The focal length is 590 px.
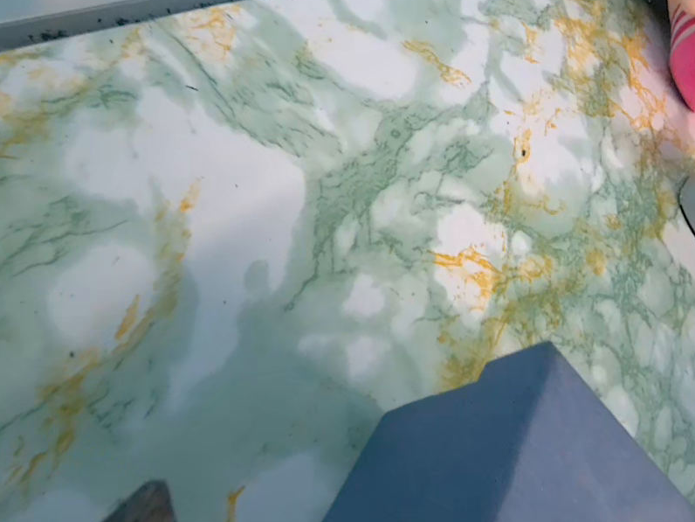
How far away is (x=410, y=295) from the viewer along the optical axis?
222 mm

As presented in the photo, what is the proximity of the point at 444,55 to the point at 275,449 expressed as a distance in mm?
189

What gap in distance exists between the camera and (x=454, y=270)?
0.237m

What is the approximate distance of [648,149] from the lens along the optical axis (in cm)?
36.1

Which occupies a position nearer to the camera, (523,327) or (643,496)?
(643,496)

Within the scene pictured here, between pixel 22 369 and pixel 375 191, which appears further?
pixel 375 191

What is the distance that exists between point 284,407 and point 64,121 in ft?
0.327

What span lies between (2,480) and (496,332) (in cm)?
16.3

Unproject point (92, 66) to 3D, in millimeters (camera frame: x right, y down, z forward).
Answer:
(-76, -57, 186)

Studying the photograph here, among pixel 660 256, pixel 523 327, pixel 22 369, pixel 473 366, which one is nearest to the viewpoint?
pixel 22 369

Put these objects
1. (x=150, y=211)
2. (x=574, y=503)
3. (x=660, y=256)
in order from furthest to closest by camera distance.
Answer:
(x=660, y=256) > (x=150, y=211) > (x=574, y=503)

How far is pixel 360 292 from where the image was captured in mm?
210

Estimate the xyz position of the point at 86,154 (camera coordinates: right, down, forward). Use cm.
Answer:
(-7.3, -3.0, 17.8)

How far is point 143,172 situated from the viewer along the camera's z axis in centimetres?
18.4

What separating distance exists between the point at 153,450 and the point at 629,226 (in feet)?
0.879

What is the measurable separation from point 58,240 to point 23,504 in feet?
0.190

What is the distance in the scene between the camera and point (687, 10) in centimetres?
39.1

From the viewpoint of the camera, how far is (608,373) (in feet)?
0.870

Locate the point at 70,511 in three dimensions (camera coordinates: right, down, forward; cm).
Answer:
(-6.1, 5.1, 15.3)

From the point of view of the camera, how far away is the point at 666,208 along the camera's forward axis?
0.348 meters

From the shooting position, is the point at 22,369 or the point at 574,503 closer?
the point at 574,503

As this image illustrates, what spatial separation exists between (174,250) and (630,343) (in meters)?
0.219

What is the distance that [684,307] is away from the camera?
31.9cm
